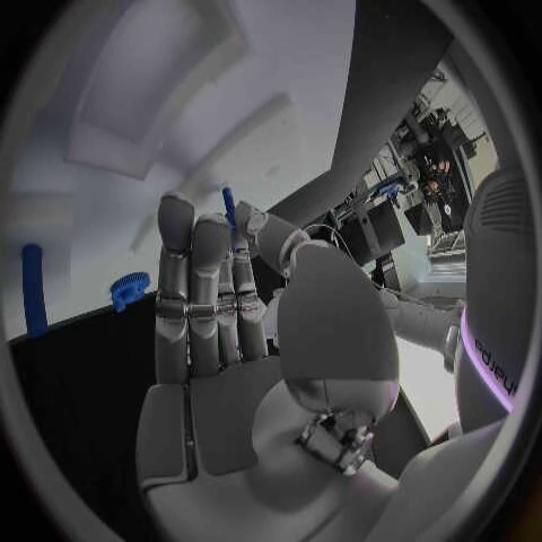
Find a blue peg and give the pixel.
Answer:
(35,289)

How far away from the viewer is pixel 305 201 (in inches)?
12.75

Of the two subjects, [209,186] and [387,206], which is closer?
[209,186]

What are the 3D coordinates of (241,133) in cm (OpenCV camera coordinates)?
(-1.7, -7.3, 8.5)

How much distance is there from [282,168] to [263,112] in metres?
0.08

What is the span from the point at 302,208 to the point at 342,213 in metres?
0.92

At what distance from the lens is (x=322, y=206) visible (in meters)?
0.45

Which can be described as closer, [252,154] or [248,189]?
[252,154]

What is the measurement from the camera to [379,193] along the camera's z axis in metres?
0.90

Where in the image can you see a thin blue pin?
(229, 207)

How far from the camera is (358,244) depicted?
41.94 inches

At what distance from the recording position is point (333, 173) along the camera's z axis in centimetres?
24.4

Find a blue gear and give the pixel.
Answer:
(129, 289)

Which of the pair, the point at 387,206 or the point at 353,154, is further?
the point at 387,206

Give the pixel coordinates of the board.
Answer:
(171, 92)

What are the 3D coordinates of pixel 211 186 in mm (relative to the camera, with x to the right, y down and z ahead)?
(-47, -57, 118)

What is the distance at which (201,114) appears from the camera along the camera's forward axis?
0.06 meters

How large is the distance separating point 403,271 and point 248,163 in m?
3.73

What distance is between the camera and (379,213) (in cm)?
92.5

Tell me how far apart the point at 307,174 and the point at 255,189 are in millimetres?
87

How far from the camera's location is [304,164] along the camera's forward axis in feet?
0.54
